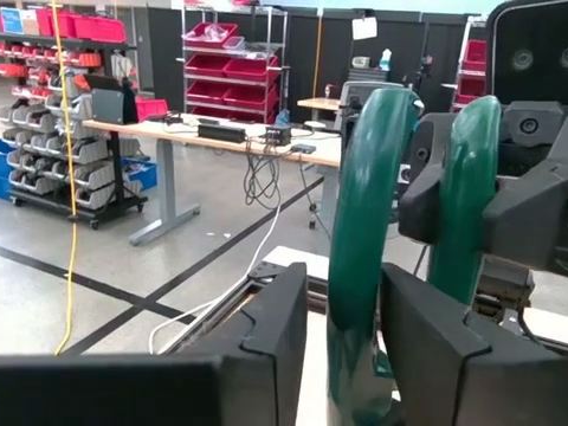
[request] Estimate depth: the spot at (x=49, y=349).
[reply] 1.69 metres
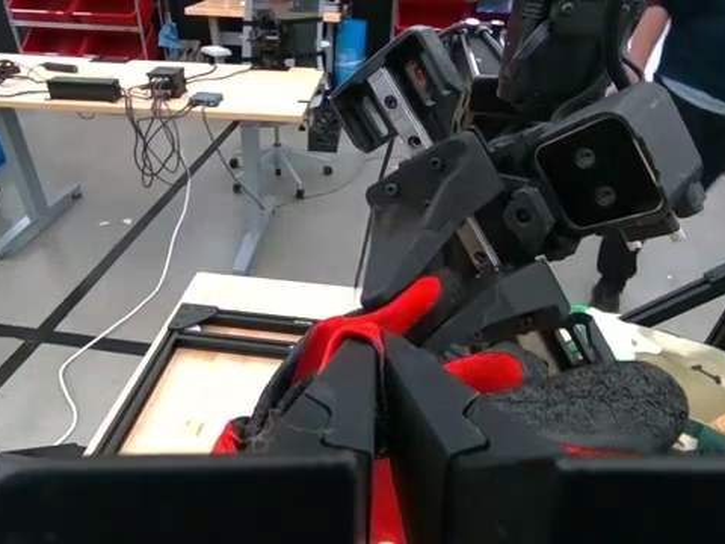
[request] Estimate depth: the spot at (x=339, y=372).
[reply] 0.08 metres
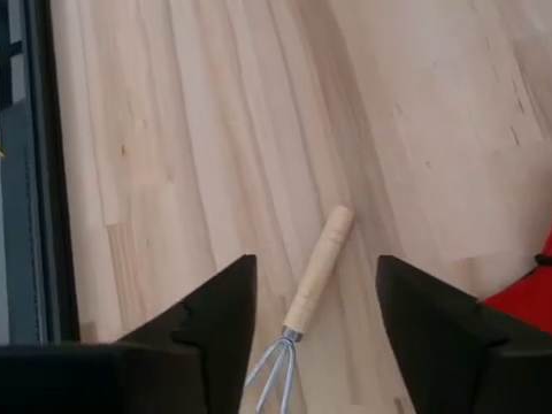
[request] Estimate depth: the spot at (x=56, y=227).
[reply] 0.33 metres
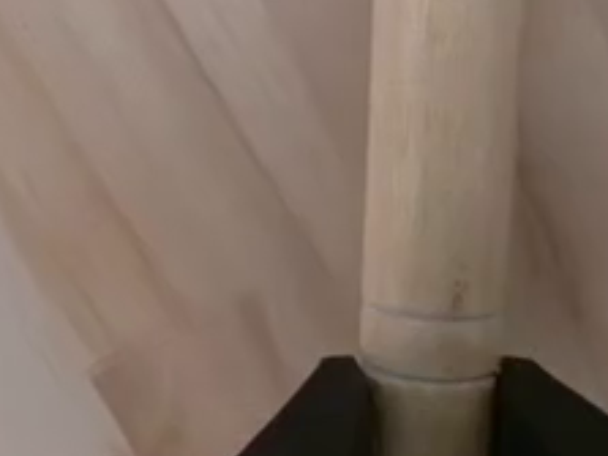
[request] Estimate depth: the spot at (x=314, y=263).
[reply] 0.12 metres
